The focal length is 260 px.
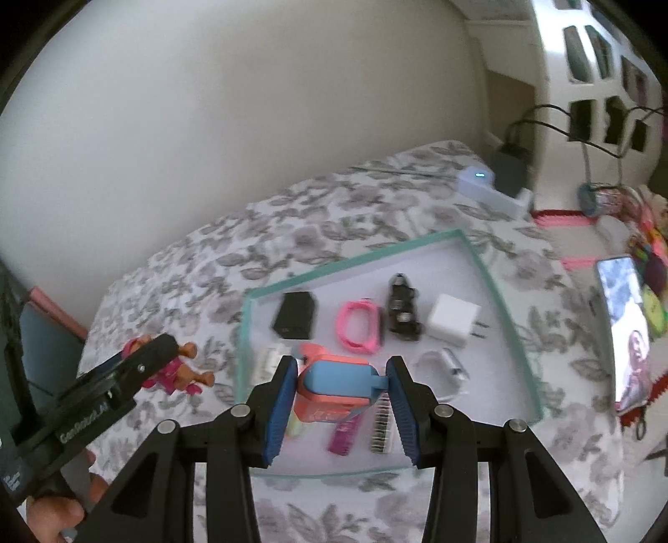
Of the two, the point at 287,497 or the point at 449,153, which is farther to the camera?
the point at 449,153

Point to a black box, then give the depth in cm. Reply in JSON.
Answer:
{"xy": [294, 322], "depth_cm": 28.2}

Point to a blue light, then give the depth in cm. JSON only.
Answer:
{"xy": [478, 178], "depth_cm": 31.4}

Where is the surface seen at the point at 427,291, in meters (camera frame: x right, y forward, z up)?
(0.100, 0.278, 0.004)

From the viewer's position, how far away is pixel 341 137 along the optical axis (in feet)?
1.55

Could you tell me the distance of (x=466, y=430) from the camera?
6.2 cm

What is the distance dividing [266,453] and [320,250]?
33.1 centimetres

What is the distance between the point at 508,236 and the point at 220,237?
536mm

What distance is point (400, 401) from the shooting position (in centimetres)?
9.1

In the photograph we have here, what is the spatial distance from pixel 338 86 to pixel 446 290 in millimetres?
439

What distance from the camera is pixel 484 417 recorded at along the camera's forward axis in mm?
187

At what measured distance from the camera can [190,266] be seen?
0.50 meters

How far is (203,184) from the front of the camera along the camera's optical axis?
0.53 m

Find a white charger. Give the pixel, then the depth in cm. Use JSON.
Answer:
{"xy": [453, 320], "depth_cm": 22.3}

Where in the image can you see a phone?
[626,326]

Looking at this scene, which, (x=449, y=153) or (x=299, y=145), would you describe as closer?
(x=449, y=153)

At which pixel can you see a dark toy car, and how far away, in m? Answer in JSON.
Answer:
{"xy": [403, 309], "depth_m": 0.243}

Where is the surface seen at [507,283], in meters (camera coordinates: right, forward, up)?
(0.192, 0.249, 0.012)

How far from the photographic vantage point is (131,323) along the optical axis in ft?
1.59

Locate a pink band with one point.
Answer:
(359, 326)

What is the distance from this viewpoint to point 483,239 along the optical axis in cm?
29.0

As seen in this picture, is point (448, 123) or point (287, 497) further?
point (448, 123)

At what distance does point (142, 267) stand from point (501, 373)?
0.90m
